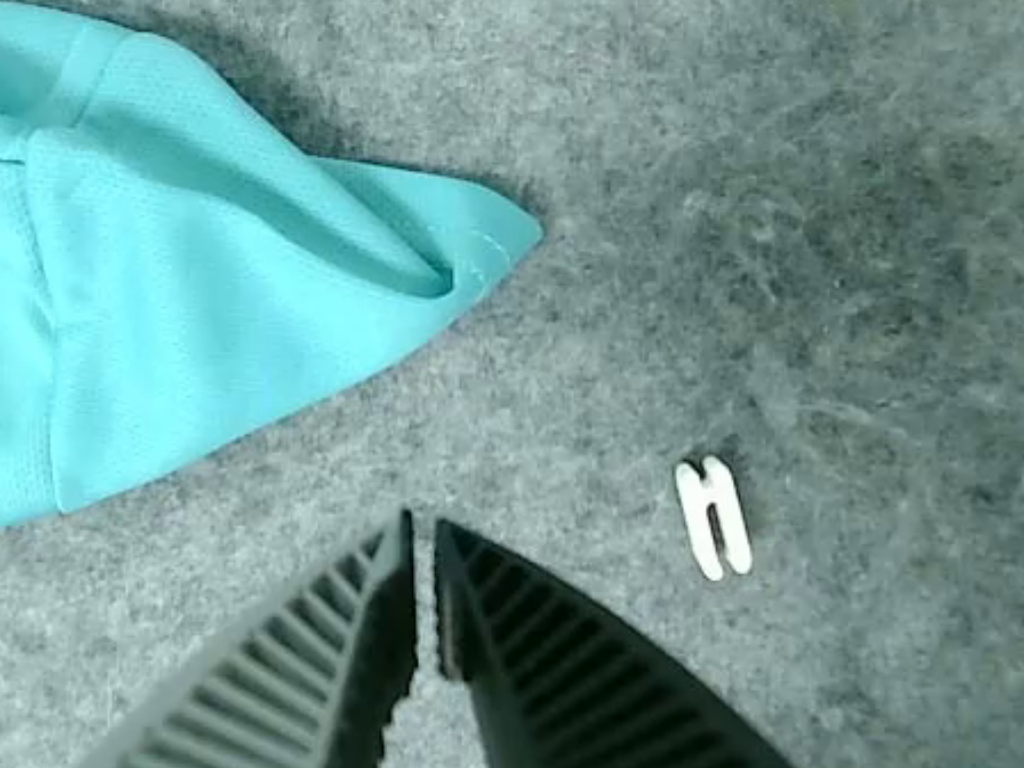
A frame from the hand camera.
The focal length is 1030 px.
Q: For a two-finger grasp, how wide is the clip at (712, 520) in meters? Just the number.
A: 0.010
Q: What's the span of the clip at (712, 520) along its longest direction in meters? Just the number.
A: 0.019
